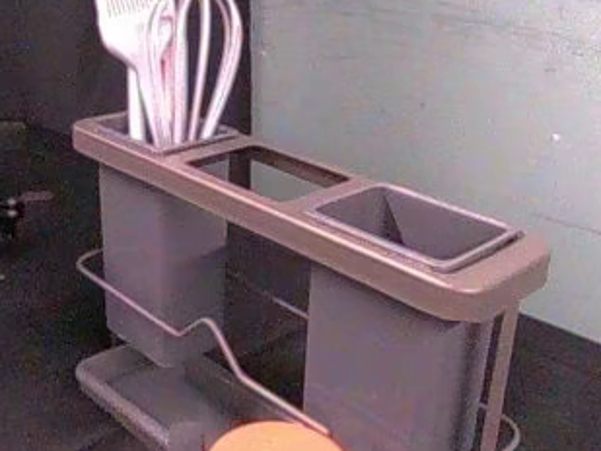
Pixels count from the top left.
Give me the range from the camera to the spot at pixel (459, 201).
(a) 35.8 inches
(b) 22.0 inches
a
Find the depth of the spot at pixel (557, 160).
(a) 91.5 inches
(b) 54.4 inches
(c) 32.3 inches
c
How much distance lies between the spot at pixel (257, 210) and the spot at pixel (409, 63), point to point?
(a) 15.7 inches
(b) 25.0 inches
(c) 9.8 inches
b
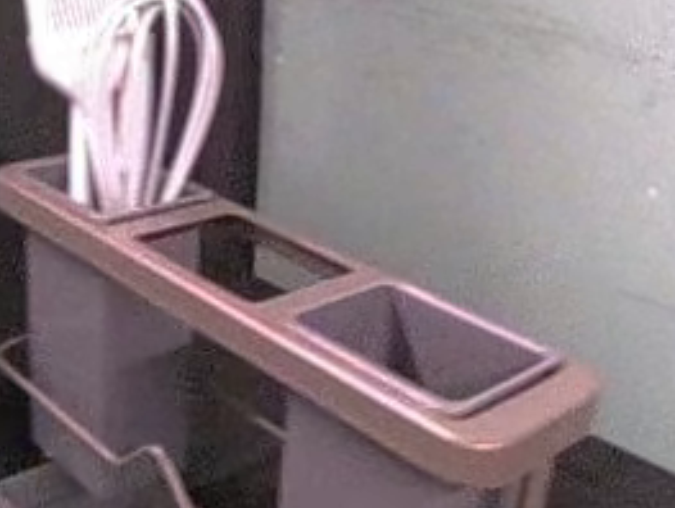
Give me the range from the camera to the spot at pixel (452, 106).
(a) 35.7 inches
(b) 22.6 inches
a
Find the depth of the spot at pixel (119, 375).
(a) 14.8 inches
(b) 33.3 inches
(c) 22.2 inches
a
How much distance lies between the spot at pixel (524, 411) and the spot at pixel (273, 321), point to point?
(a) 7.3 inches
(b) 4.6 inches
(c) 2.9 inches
c
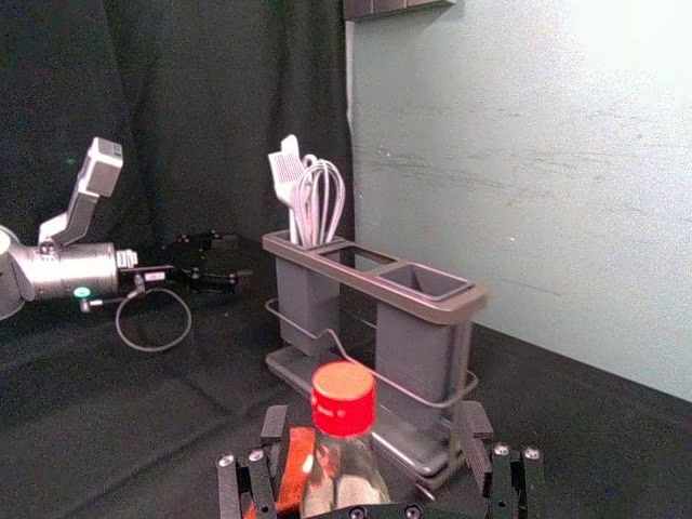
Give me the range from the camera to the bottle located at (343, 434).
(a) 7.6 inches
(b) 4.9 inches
a
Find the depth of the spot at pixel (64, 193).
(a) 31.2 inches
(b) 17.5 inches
a
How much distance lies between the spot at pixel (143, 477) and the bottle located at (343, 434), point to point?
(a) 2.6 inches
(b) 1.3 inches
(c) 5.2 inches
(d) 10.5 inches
d
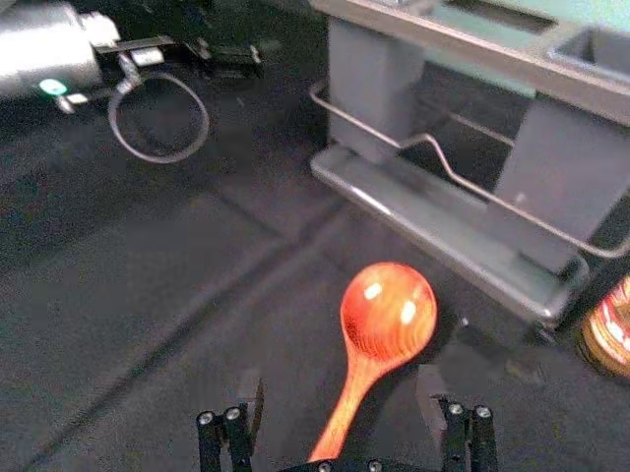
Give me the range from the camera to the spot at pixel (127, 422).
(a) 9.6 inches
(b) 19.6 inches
a
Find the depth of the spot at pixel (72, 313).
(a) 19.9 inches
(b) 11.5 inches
b
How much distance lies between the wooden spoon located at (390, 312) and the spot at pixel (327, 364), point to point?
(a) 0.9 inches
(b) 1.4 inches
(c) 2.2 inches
c
